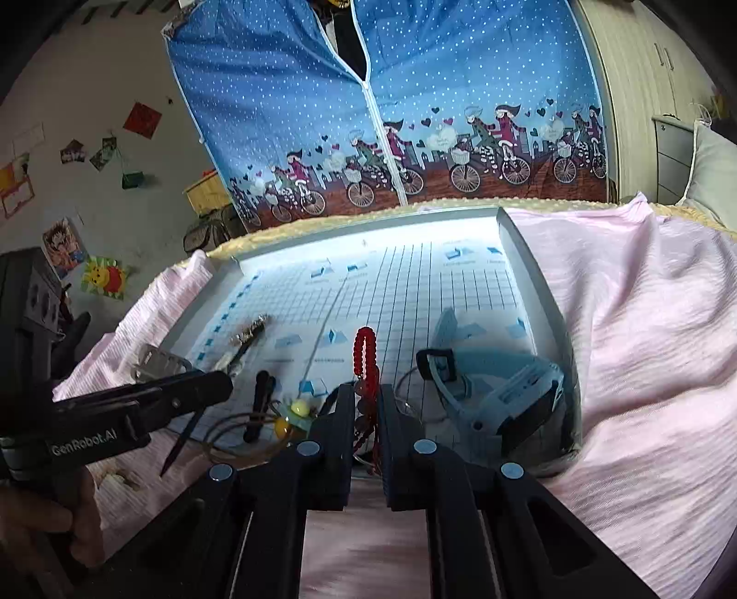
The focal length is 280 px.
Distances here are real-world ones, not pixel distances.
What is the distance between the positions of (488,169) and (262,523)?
944 mm

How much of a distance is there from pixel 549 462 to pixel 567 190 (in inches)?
38.49

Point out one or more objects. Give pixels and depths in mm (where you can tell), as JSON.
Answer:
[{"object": "red bead bracelet", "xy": [365, 355]}, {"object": "blue watch", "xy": [507, 396], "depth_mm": 105}]

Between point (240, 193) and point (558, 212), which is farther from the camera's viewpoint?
point (240, 193)

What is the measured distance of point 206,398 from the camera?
134 millimetres

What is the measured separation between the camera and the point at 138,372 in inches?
7.52

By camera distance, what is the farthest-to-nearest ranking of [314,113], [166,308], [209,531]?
[314,113]
[166,308]
[209,531]

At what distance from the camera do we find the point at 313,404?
0.18 meters

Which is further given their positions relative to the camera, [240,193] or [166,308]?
[240,193]

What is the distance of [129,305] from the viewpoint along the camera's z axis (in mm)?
1533

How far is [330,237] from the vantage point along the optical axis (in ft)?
1.05

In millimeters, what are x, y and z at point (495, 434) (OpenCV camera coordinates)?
(54, 47, 101)

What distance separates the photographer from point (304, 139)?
0.83 metres

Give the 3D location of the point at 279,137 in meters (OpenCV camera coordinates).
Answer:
(-0.308, -0.670, 0.841)

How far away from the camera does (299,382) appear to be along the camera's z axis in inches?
7.84

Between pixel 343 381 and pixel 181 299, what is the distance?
273mm

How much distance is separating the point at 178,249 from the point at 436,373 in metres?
2.46

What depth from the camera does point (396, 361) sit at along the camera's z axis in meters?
0.19
